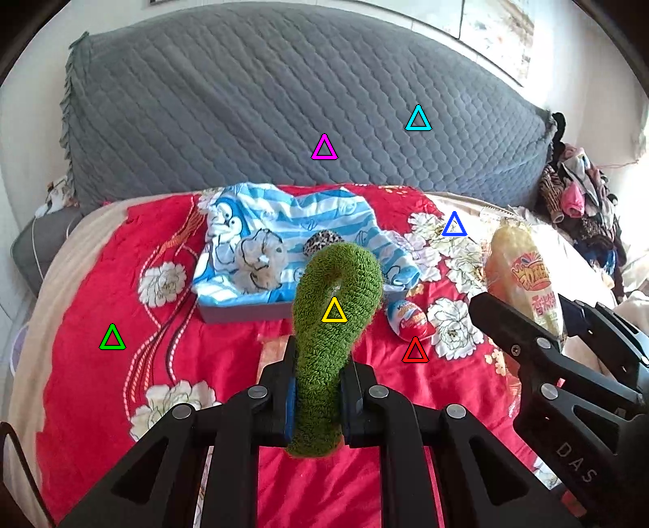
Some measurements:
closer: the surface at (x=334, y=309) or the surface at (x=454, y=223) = surface at (x=334, y=309)
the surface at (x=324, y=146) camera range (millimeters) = 640
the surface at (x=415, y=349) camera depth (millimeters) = 315
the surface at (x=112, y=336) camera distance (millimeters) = 258
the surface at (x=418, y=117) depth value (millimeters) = 638
